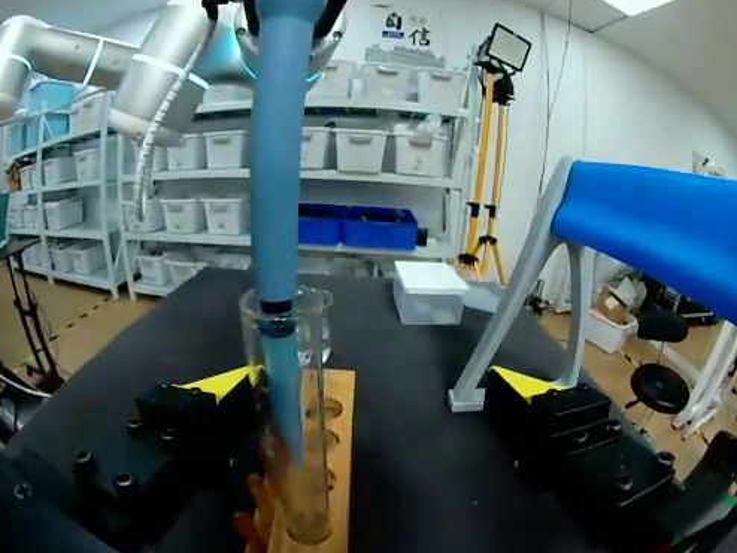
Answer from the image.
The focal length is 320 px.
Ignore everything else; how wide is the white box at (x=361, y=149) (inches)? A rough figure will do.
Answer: 10 in
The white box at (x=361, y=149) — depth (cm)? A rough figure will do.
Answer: 159 cm
